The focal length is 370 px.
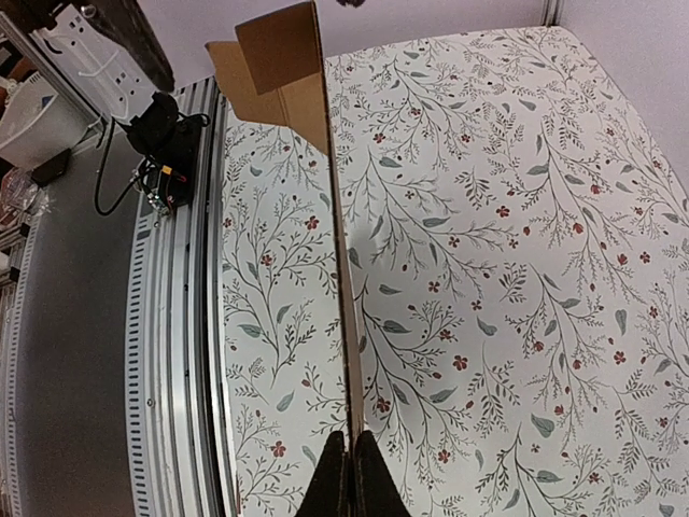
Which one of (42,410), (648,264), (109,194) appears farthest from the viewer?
(109,194)

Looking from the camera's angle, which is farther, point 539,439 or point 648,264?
point 648,264

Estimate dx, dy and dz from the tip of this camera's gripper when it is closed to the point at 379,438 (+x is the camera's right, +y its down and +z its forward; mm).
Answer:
(35, 145, 272)

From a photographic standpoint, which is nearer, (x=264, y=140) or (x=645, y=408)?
(x=645, y=408)

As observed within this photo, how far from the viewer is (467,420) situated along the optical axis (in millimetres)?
354

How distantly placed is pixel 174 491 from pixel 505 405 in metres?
0.42

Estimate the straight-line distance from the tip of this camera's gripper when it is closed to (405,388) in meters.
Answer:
0.31

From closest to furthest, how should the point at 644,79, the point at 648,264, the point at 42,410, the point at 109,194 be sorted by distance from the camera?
1. the point at 648,264
2. the point at 644,79
3. the point at 42,410
4. the point at 109,194

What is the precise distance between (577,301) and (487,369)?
5.54 inches

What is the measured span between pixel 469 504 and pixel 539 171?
0.43 meters

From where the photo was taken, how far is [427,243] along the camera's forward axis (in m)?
0.44

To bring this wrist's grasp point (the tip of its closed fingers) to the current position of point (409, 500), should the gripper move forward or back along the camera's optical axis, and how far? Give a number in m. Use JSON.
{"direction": "back", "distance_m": 0.033}

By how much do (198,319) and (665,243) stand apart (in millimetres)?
652

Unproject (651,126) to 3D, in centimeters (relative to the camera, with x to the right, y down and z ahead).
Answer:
(50.3, -21.4, 43.3)

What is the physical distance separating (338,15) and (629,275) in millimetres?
639

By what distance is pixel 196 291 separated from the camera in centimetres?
47.8

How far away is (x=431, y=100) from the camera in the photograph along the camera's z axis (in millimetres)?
534

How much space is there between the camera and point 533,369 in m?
0.36

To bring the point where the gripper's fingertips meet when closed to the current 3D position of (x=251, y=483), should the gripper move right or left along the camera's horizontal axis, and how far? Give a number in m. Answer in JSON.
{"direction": "left", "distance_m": 0.113}

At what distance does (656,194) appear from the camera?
0.40m

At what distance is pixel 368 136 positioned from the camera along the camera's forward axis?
1.723ft

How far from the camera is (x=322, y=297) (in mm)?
441

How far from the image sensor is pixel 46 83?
0.62 m

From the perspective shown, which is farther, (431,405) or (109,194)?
(109,194)

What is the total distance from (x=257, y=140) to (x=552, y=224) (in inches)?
18.03

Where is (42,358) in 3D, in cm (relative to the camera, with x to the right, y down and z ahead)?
(-54.8, 18.3, 48.9)

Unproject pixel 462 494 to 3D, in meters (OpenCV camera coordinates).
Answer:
(0.124, 0.254, 0.322)
